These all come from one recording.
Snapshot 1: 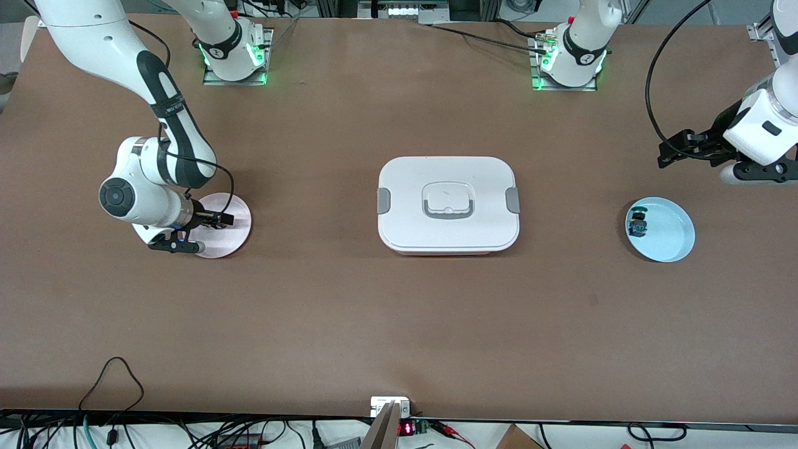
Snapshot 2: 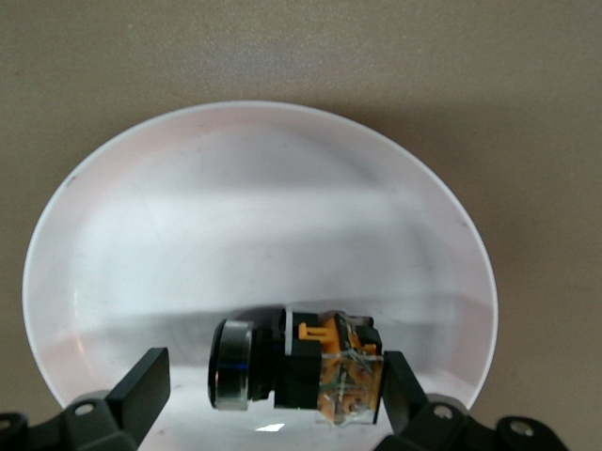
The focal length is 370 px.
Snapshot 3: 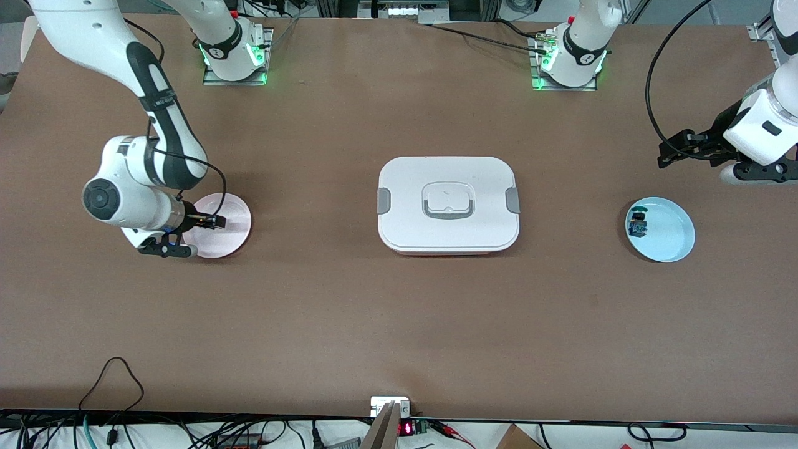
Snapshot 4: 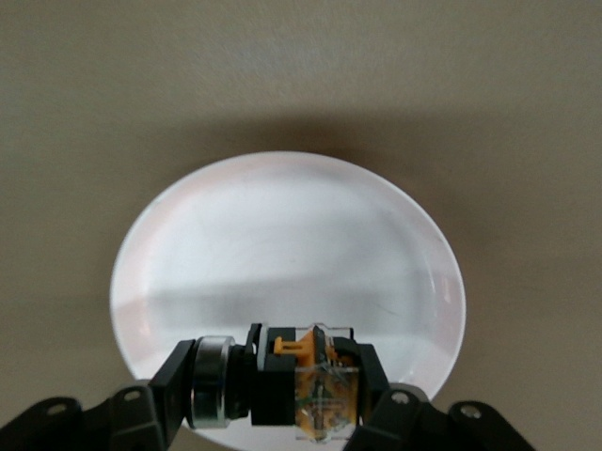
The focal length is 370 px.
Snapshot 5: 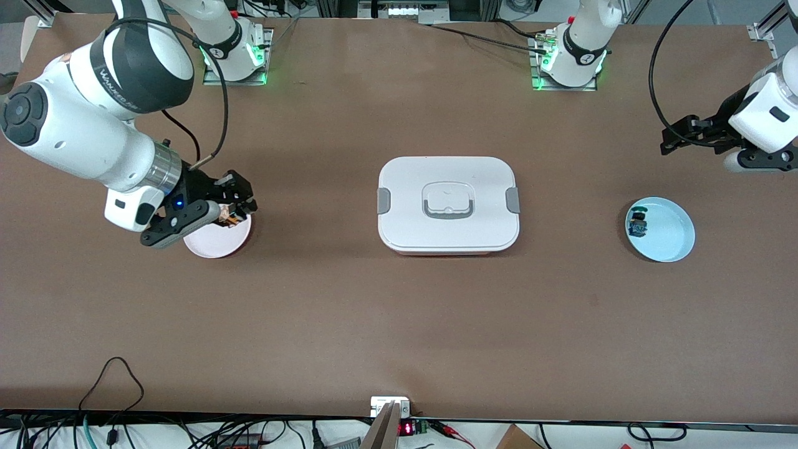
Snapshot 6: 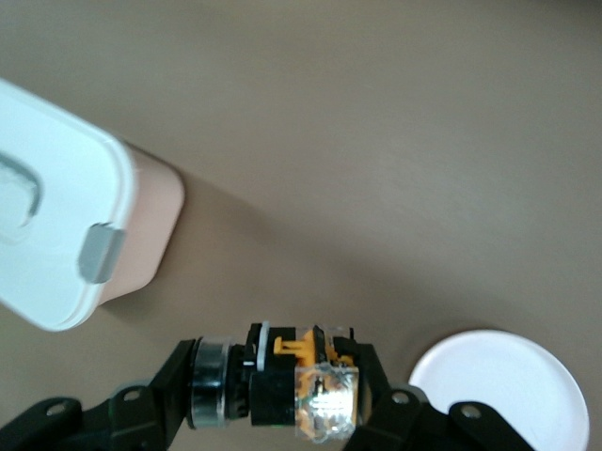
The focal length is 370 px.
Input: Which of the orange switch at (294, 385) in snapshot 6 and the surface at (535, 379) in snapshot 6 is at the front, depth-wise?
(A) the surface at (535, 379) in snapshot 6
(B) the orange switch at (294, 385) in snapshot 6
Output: (B) the orange switch at (294, 385) in snapshot 6
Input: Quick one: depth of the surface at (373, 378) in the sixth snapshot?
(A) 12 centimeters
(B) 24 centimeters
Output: (A) 12 centimeters
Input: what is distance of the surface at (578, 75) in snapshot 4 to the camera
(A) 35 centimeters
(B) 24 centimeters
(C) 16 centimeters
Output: (C) 16 centimeters
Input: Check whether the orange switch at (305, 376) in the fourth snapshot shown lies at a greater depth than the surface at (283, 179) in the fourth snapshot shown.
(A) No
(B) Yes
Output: (A) No
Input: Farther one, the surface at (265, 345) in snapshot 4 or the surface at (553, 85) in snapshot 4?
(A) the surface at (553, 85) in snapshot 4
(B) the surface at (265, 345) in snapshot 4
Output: (A) the surface at (553, 85) in snapshot 4
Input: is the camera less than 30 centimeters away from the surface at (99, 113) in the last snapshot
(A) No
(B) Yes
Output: (A) No
